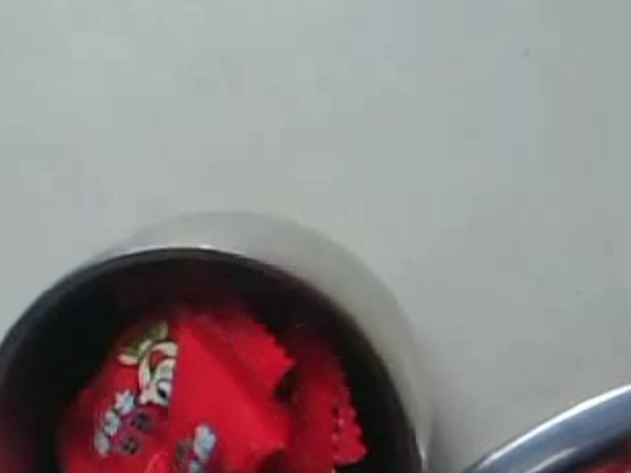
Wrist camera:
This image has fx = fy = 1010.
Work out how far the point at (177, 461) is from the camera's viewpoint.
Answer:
5.9 in or so.
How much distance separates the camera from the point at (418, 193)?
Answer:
It's about 8.8 in away.
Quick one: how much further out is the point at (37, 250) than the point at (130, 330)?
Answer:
By about 2.5 in.
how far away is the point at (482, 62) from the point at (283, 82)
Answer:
1.7 in
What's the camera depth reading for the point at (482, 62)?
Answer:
The depth is 8.8 in.
